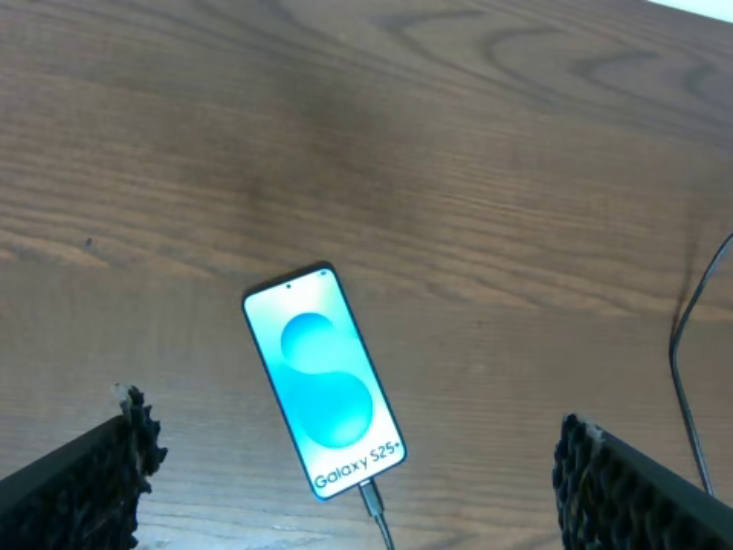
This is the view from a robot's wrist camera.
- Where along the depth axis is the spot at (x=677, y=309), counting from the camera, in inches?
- 18.5in
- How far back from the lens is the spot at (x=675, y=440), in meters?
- 0.442m
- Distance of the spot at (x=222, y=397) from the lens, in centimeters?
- 35.5cm
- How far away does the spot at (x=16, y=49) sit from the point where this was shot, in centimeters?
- 36.7cm
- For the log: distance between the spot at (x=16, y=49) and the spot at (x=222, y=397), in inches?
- 12.0in
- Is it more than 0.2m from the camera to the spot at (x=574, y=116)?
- yep
